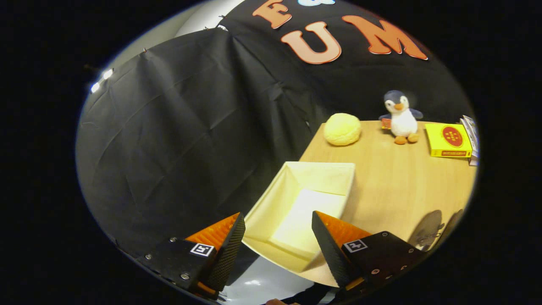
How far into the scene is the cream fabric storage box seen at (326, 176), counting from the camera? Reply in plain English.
0.368 m or so.
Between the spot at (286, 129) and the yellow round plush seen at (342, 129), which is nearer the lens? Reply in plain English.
The yellow round plush seen at (342, 129) is nearer.
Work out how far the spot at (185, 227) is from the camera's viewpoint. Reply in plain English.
Estimated at 0.537 m.
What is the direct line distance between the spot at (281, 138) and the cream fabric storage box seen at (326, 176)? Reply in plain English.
About 0.654 m apart.
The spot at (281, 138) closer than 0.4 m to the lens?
Nope
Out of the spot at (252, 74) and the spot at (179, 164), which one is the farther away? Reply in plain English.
It would be the spot at (252, 74).
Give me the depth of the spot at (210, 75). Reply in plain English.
Somewhere near 0.595 m.
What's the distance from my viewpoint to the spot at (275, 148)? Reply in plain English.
The camera is 0.983 m from the spot at (275, 148).
